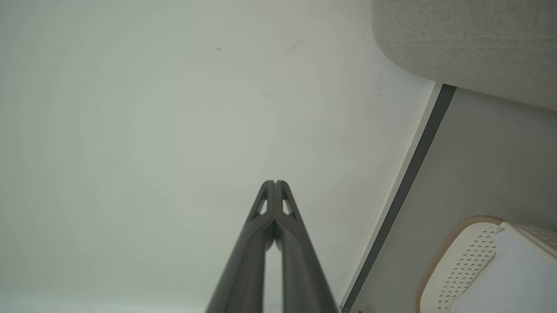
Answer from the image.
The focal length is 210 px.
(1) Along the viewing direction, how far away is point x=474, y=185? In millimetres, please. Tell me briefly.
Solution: Approximately 470 mm.
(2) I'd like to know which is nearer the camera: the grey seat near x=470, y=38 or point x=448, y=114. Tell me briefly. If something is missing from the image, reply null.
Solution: The grey seat near x=470, y=38, by the look of it.
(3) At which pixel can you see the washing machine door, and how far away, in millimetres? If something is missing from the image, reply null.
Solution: null
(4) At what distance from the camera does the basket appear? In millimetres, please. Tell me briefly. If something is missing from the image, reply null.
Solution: 370 mm.
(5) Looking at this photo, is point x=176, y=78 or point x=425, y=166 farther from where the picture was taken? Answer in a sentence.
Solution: I'd go with point x=425, y=166.
